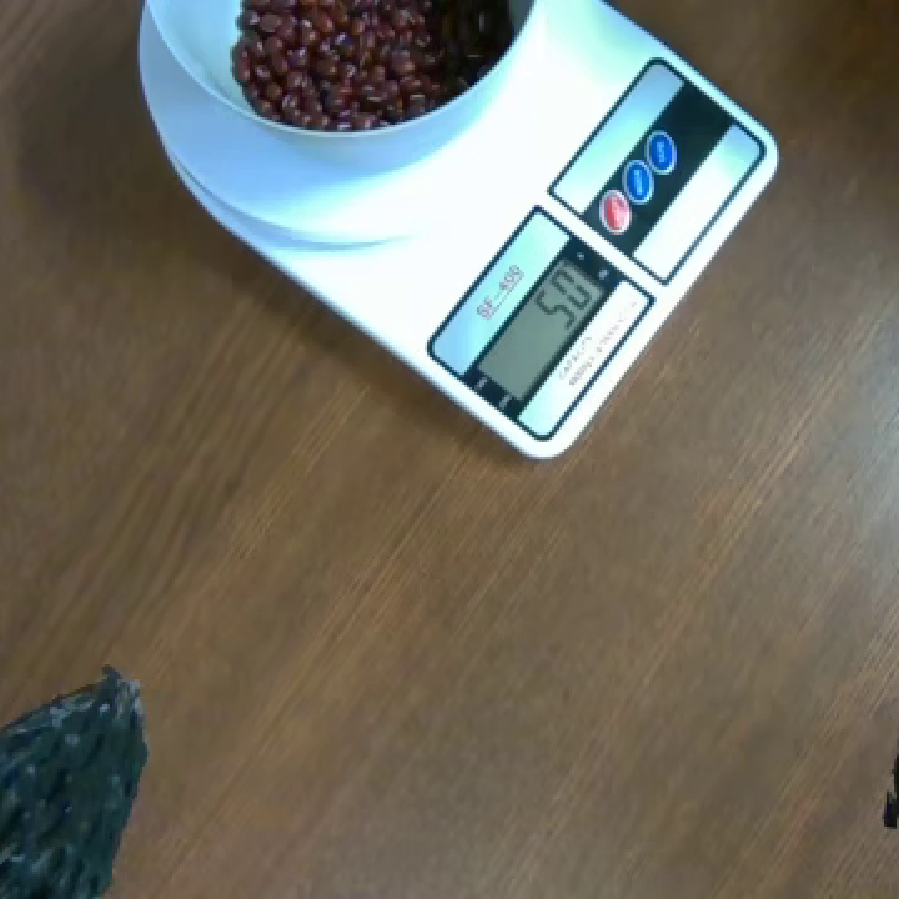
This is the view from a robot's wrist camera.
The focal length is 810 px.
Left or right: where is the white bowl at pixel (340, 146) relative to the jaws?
left
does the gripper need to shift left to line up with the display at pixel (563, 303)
no
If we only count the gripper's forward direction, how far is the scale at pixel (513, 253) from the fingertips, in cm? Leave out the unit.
22.4
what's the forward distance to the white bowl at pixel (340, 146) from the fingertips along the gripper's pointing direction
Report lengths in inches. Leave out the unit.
7.3
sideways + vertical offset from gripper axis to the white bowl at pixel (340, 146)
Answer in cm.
5.8 left, then 4.8 up
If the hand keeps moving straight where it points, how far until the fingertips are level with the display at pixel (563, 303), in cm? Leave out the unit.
21.7
